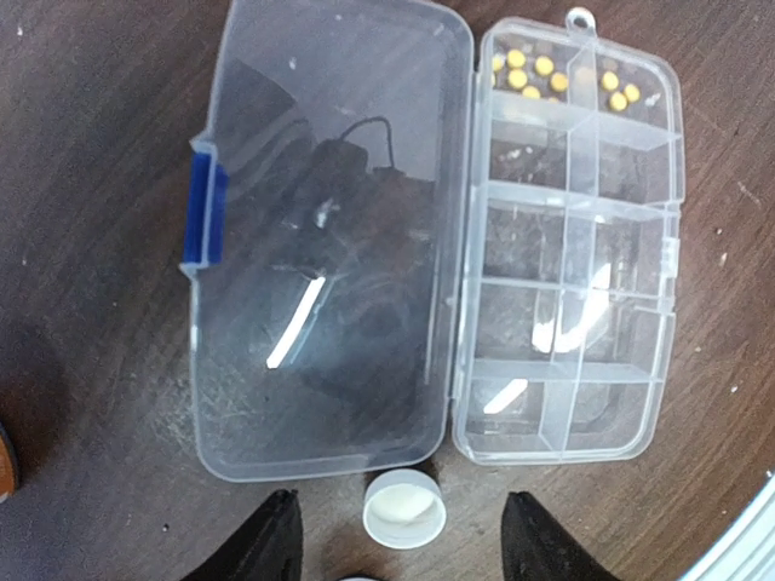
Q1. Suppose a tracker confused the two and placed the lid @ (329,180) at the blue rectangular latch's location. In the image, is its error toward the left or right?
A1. left

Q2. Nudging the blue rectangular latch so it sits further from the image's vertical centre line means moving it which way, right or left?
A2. left

